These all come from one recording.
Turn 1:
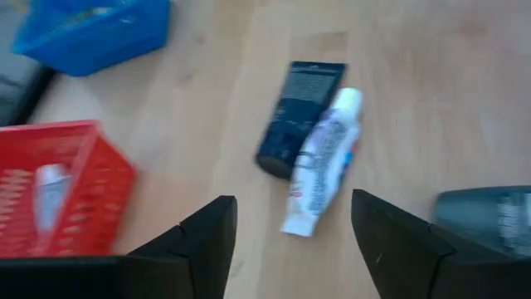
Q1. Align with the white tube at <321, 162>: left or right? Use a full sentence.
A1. The white tube at <321, 162> is positioned to the gripper's right.

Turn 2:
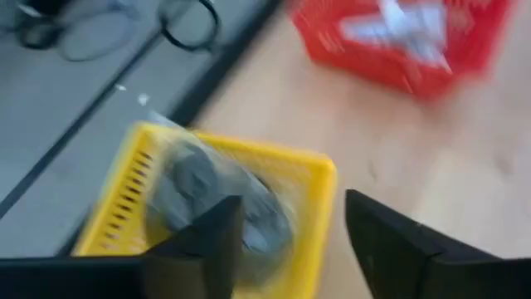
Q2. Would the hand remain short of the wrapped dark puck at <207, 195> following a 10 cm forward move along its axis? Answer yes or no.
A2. No.

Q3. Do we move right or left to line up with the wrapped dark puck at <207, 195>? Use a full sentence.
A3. Relative to the gripper, the wrapped dark puck at <207, 195> is on the left.

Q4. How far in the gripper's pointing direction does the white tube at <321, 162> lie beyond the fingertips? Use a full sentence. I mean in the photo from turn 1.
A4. Along the tool axis, the white tube at <321, 162> sits beyond the tool tip by 4.9 cm.

